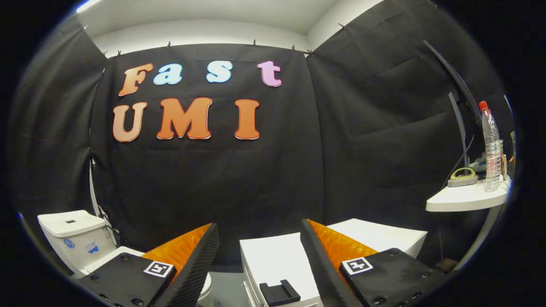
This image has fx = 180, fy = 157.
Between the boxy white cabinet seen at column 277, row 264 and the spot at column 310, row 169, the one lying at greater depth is the spot at column 310, row 169.
